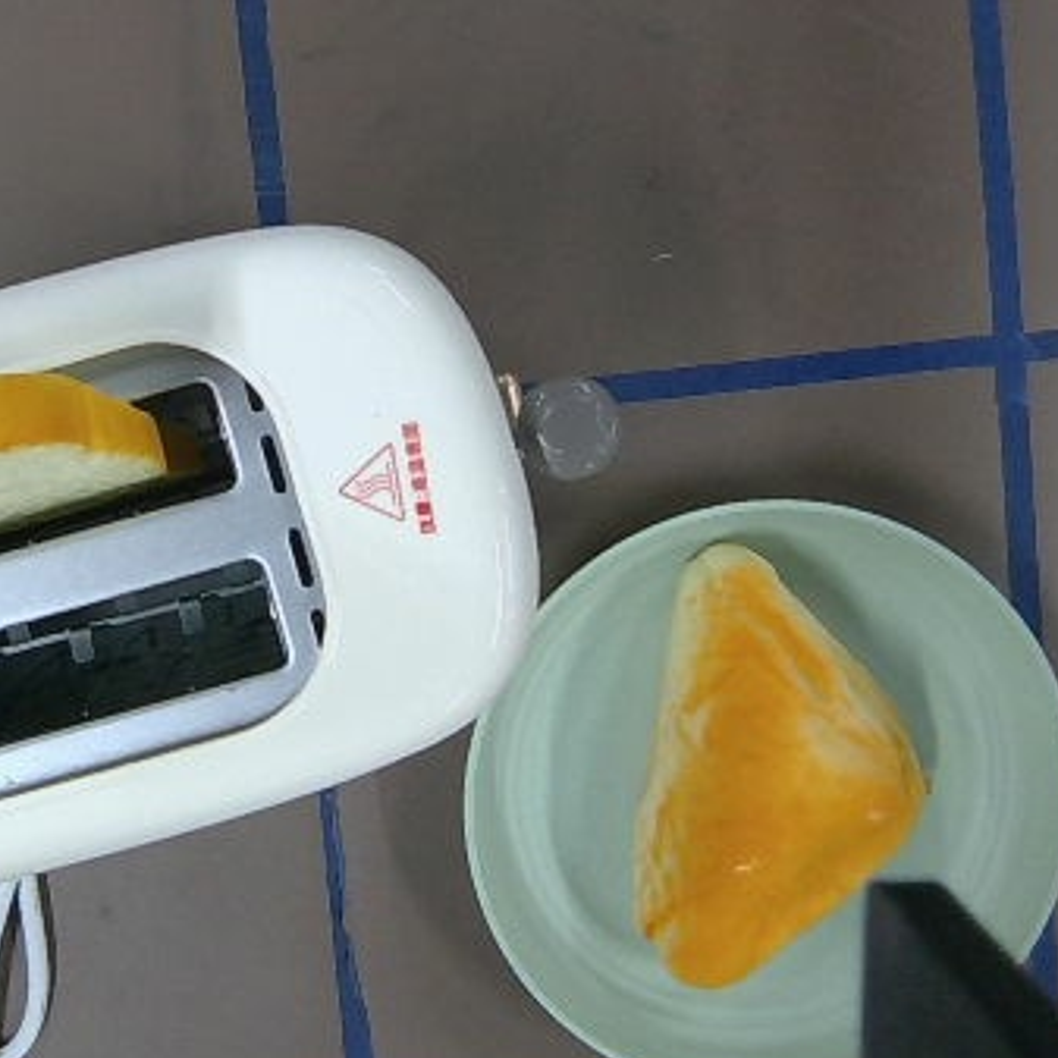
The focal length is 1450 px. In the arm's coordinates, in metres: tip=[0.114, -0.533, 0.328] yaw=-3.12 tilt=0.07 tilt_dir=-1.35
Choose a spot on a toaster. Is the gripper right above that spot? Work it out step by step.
Toaster: pixel (193, 651)
Where the gripper would land: (370, 639)
Error right in the image ~ -0.041 m
Error up in the image ~ -0.006 m
Image right, in the arm's axes = (cos(yaw), sin(yaw)) = (cos(-3.12), sin(-3.12)) = (-1.000, -0.022)
Image up, in the arm's axes = (-sin(yaw), cos(yaw)) = (0.022, -1.000)
Move = error right * image right + error up * image up = -0.041 * (-1.000, -0.022) + (-0.006) * (0.022, -1.000) = (0.041, 0.007) m
Goal = tip + move = (0.114, -0.533) + (0.041, 0.007) = (0.155, -0.526) m
Distance to move = sqrt(0.041**2 + 0.007**2) = 0.042 m
Lined up (within 0.02 m)? 0.042 >= 0.02, so no
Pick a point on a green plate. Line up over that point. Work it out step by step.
Green plate: pixel (563, 745)
Where the gripper would land: (370, 639)
Error right in the image ~ 0.069 m
Error up in the image ~ -0.071 m
Image right, in the arm's axes = (cos(yaw), sin(yaw)) = (cos(-3.12), sin(-3.12)) = (-1.000, -0.022)
Image up, in the arm's axes = (-sin(yaw), cos(yaw)) = (0.022, -1.000)
Move = error right * image right + error up * image up = 0.069 * (-1.000, -0.022) + (-0.071) * (0.022, -1.000) = (-0.071, 0.069) m
Goal = tip + move = (0.114, -0.533) + (-0.071, 0.069) = (0.043, -0.464) m
Distance to move = sqrt((-0.071)**2 + 0.069**2) = 0.099 m
Lined up to begin with (within 0.02 m)? 0.099 >= 0.02, so no
